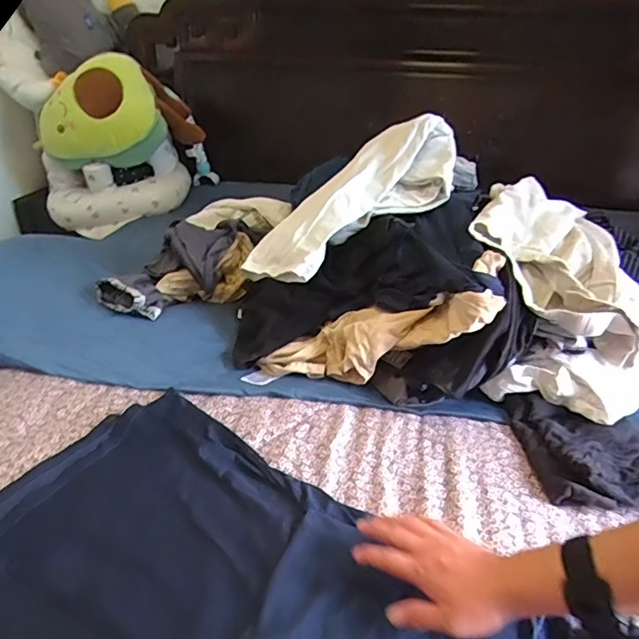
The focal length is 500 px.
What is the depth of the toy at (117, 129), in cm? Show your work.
Edges: (37, 125), (167, 125)
True size ≈ 38.6 cm
Size in pixels = 167 - 37 = 130 px
Distance = focal length * true size / size in pixels = 500 * 38.6 / 130 = 148.5 cm
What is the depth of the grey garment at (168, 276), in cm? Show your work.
Edges: (95, 284), (256, 243)
True size ≈ 32.2 cm
Size in pixels = sqrt((256 - 95)^2 + (284 - 243)^2) = 166 px
Distance = focal length * true size / size in pixels = 500 * 32.2 / 166 = 97.0 cm
